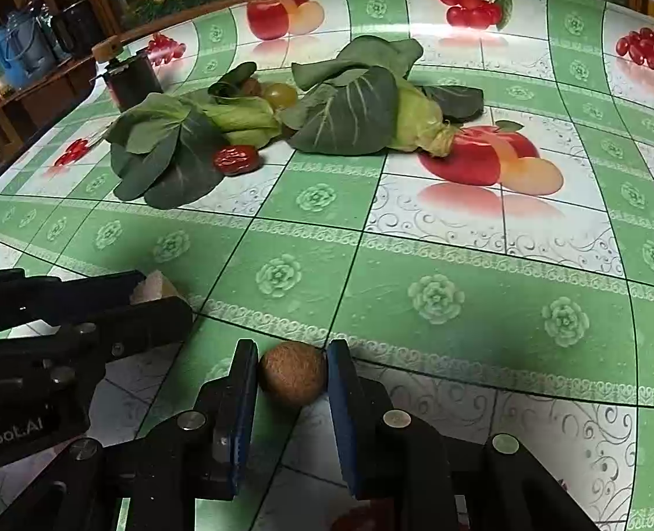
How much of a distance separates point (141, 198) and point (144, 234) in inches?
1.60

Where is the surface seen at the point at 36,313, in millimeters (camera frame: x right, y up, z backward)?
(-119, -20, -111)

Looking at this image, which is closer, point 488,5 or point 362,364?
point 362,364

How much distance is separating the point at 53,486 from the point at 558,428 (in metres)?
0.149

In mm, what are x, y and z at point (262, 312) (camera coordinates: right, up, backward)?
(-27, -20, -149)

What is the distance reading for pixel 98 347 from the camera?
89 millimetres

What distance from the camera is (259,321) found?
146mm

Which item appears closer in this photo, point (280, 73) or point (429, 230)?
point (429, 230)

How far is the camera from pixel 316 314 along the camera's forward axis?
14.5 centimetres

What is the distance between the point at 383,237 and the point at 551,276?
8.1 cm

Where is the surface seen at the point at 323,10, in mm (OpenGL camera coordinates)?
(4, 256, -296)

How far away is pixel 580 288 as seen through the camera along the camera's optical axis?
13.2cm

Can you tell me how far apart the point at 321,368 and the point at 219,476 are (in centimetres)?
5.5

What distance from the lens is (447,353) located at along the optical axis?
126mm

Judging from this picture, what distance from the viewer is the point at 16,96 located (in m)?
1.031

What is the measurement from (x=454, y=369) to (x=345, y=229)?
0.083 metres

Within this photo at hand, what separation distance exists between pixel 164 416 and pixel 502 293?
146 mm

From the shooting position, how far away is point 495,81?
0.815 feet

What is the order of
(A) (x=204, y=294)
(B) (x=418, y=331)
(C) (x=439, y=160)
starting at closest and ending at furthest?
1. (B) (x=418, y=331)
2. (A) (x=204, y=294)
3. (C) (x=439, y=160)

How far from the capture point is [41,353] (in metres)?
0.073

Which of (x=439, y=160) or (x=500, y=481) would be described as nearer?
(x=500, y=481)

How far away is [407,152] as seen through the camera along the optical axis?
8.02 inches

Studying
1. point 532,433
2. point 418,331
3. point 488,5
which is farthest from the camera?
point 488,5
